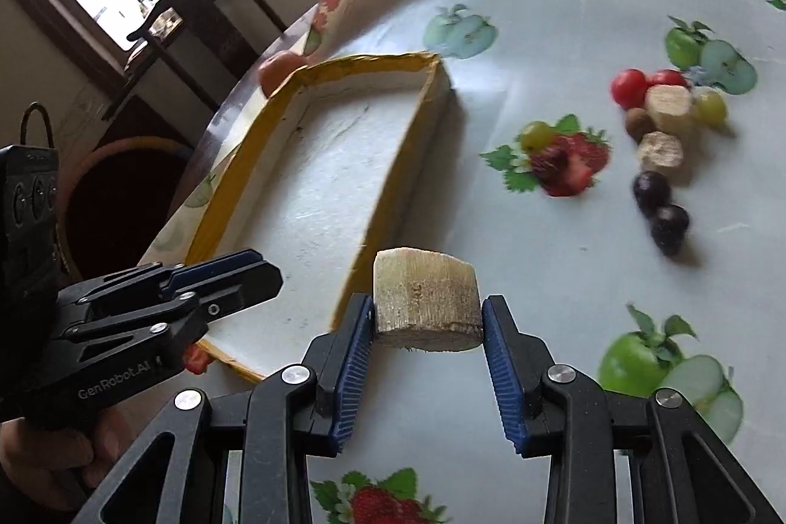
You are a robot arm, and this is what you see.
the pale sugarcane chunk range from camera	11 cm
the pale sugarcane chunk width across	4 cm
depth of the tray	26 cm
